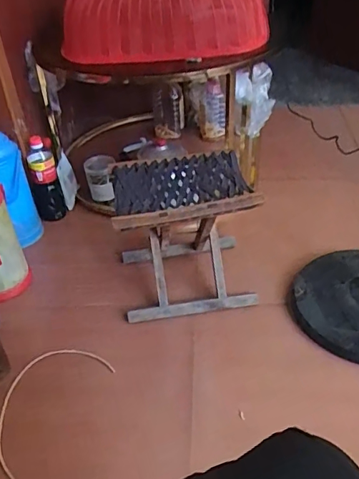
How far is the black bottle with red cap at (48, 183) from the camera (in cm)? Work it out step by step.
Endpoints: (33, 135), (55, 221)
True span ≈ 25.6 cm
Apparent span = √((55 − 33)² + (221 − 135)²) = 89 px
Focal length ≈ 470 px
Distance = focal length × true span / apparent span = 470 × 25.6 / 89 = 135.2 cm
